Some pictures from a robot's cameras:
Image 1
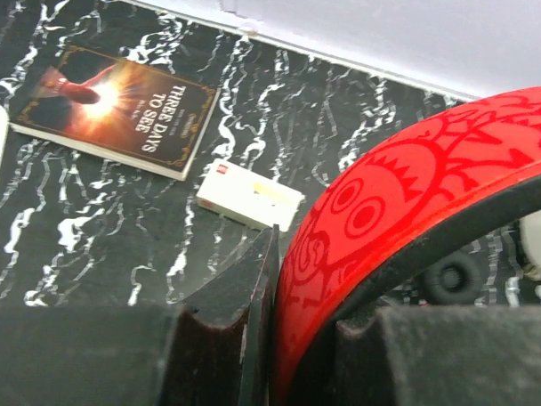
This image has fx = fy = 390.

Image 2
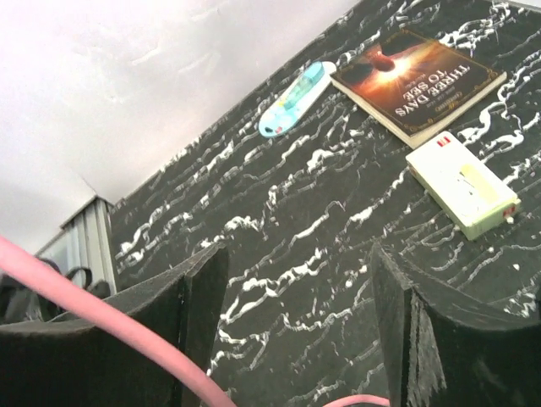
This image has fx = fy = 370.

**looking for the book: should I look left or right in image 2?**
right

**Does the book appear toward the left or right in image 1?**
left

